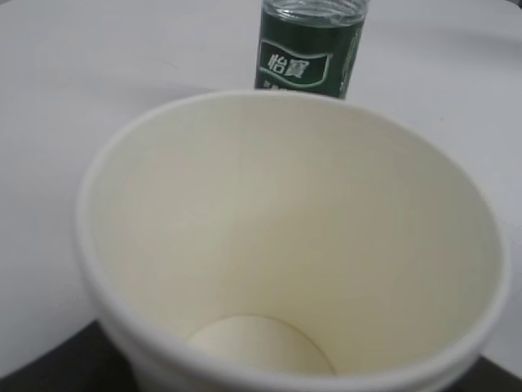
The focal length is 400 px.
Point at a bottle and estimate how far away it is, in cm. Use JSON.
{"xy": [310, 49], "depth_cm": 20.6}
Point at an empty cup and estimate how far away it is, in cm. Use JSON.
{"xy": [293, 246], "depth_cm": 12.9}
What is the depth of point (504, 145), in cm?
27.9
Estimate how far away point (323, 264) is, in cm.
12.7
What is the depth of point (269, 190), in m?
0.119
